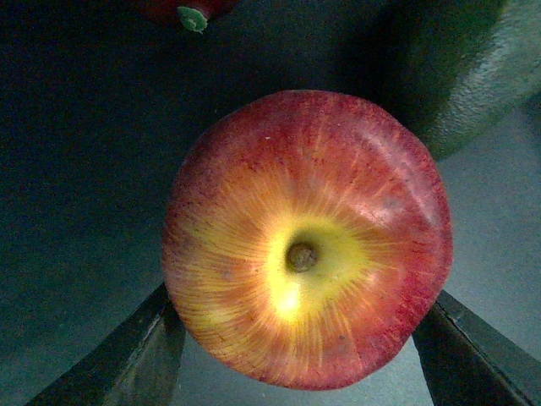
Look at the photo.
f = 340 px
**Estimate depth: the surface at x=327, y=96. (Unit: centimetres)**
6.9 centimetres

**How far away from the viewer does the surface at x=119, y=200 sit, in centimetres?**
13.5 centimetres

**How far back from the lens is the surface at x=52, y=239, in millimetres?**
134 millimetres

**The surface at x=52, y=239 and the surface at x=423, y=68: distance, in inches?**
5.8 inches

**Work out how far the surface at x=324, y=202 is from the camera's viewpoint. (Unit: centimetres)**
6.7 centimetres

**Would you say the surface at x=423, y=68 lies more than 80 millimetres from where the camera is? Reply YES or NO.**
YES

